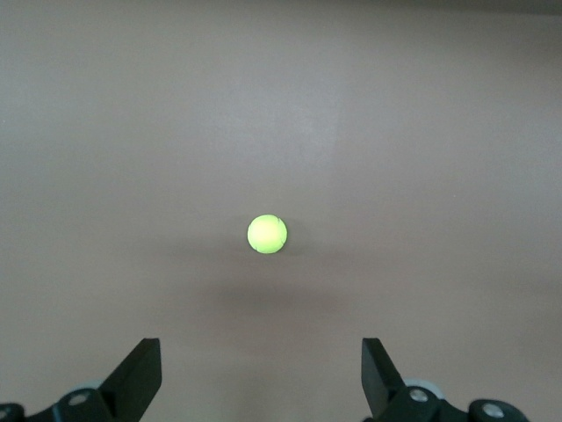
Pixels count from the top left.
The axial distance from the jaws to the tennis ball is 15.0 inches.
